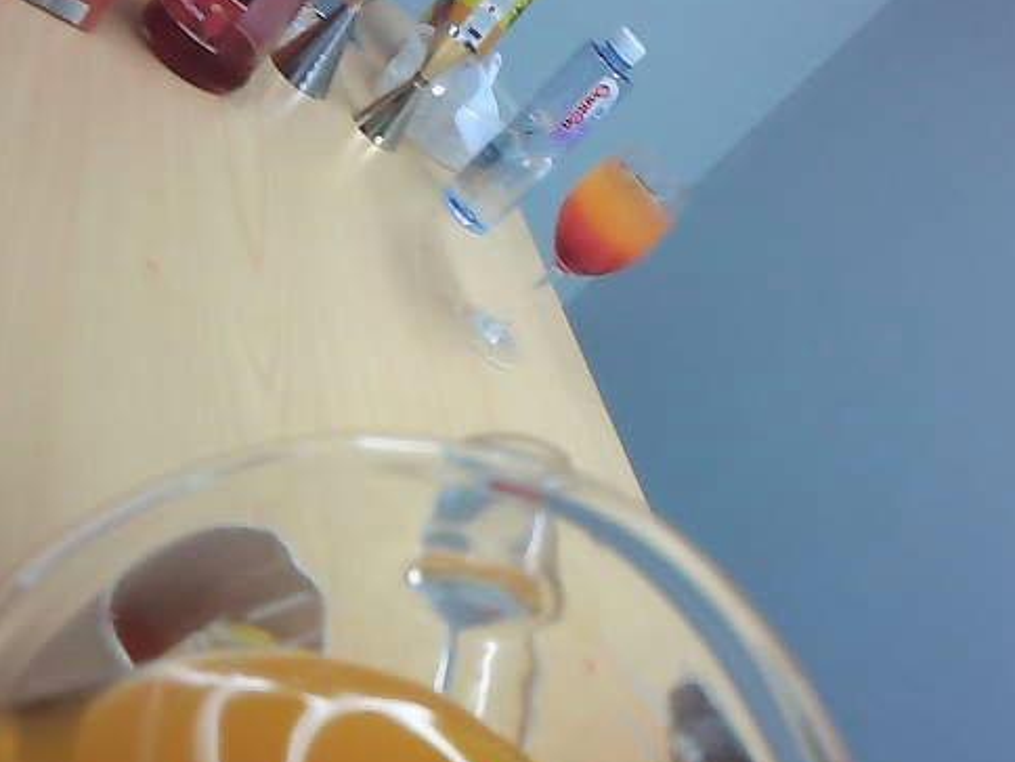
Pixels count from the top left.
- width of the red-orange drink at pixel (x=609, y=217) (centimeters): 9.1
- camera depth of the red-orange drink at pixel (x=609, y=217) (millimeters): 729
